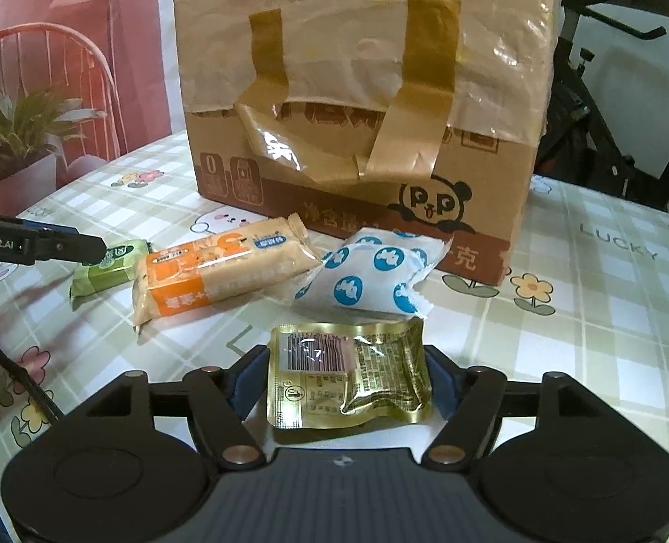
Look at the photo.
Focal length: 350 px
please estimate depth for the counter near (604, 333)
6.5 inches

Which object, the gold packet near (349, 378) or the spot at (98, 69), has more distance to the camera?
the spot at (98, 69)

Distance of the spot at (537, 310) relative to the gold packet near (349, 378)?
5.3 inches

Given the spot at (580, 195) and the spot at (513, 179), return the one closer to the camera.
the spot at (513, 179)

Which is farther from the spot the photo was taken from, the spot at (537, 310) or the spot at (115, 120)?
the spot at (115, 120)

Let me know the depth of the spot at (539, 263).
8.9 inches

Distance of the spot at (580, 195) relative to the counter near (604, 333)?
9.7 inches

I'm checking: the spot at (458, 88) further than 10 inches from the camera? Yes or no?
no

